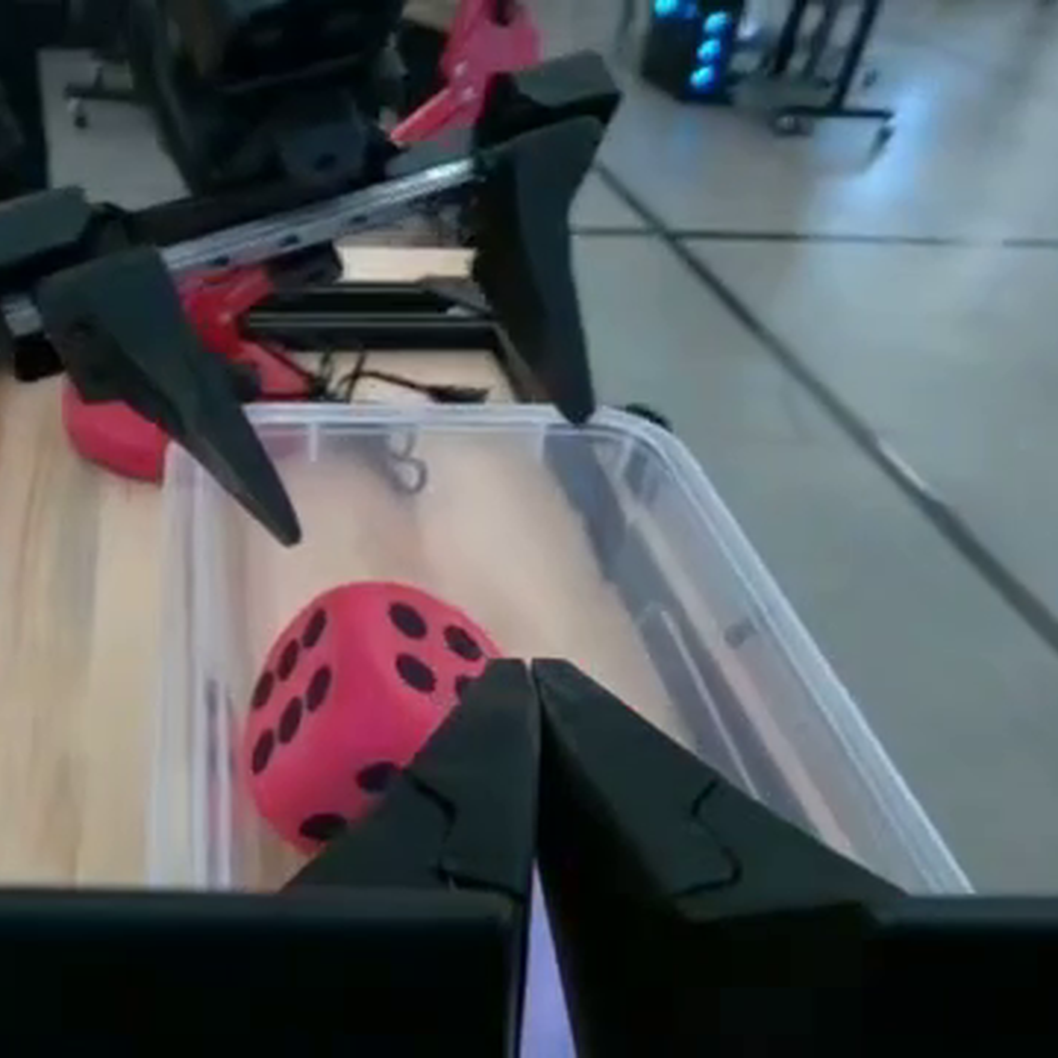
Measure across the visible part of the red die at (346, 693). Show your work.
True size ≈ 10.0 cm
Edge pixels: (253, 806), (430, 594)
Size in the image = √((430 − 253)² + (806 − 594)²) = 276 px
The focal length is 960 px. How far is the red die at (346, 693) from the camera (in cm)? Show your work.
Depth = focal length × true size ÷ size in the image = 960 × 10.0 ÷ 276 = 34.8 cm
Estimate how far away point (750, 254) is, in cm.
318.0
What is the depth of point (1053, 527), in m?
2.150
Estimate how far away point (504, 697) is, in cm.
9.3
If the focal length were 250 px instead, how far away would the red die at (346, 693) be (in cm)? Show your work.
Depth = focal length × true size ÷ size in the image = 250 × 10.0 ÷ 276 = 9.1 cm
